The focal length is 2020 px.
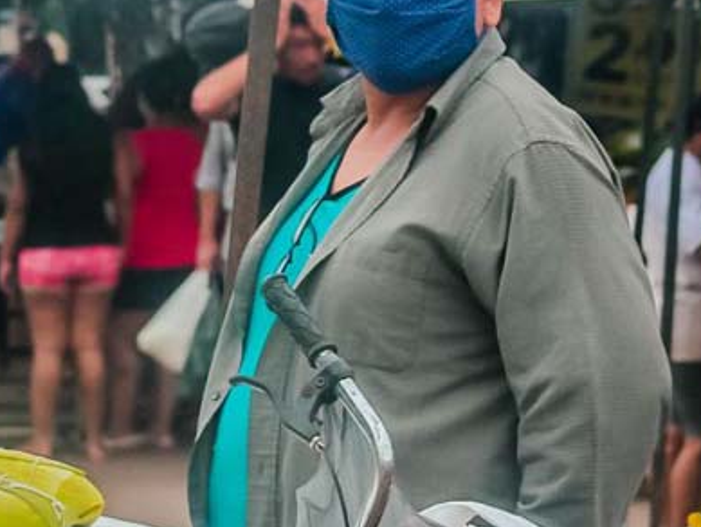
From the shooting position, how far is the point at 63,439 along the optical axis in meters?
11.4

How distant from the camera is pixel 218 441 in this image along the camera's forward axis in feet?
10.8

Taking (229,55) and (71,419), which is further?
(71,419)

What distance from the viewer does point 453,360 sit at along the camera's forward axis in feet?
9.70

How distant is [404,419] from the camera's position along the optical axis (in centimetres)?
296

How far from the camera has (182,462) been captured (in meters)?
10.8

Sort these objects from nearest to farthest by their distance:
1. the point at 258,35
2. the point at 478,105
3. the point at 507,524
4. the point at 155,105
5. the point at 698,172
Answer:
the point at 507,524, the point at 478,105, the point at 258,35, the point at 698,172, the point at 155,105

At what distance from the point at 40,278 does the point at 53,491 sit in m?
7.92

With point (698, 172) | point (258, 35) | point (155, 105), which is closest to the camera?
point (258, 35)

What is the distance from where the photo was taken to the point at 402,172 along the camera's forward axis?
303 centimetres

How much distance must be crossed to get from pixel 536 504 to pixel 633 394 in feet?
0.67

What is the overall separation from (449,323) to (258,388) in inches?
11.6

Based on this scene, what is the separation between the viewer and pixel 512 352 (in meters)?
2.86

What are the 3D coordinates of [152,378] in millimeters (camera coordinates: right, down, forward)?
(-1161, 670, 11841)

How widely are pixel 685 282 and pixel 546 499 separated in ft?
18.9

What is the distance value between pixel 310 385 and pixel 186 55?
8.46 metres

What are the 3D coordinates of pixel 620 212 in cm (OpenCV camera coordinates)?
(39, -7, 295)

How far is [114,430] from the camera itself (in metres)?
11.1

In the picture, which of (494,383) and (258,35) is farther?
(258,35)

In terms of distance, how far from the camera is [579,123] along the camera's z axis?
10.0 feet

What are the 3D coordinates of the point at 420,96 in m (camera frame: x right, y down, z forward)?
(0.11, -0.26, 3.18)

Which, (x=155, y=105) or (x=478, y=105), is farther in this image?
(x=155, y=105)

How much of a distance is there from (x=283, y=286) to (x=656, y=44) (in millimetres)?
7503
